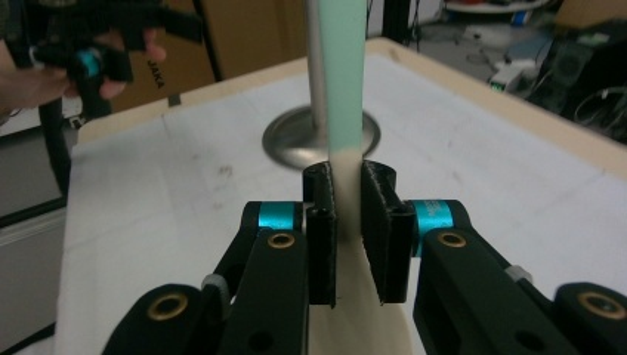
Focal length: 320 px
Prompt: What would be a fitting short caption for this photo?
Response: Gripper holding a mint-and-cream utensil

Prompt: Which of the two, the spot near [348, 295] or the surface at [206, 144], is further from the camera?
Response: the surface at [206, 144]

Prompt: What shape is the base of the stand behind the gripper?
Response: The base of the stand is round.

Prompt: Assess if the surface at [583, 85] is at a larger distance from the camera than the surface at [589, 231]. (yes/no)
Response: yes

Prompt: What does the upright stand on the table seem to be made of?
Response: It seems to be made of shiny metal.

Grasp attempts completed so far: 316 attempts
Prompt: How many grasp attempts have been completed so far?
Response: So far, 316 attempts have been completed.

